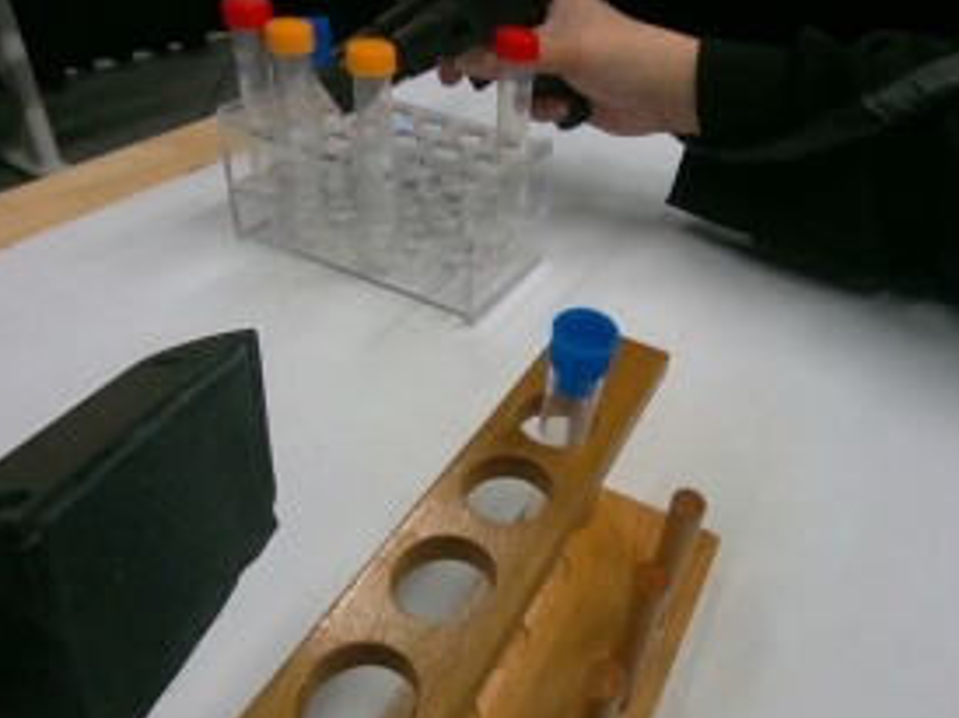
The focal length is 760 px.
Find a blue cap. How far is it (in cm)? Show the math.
Pixel: (586, 330)
Endpoints: (584, 309), (584, 394)
Apparent size = 394 - 309 = 85 px
Actual size ≈ 2.0 cm
Depth = focal length · actual size / apparent size = 760 · 2.0 / 85 = 17.9 cm
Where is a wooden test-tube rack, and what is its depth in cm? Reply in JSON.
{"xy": [537, 674], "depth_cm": 22.2}
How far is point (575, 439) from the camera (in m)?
0.199
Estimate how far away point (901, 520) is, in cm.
30.7
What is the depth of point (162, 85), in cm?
215.8
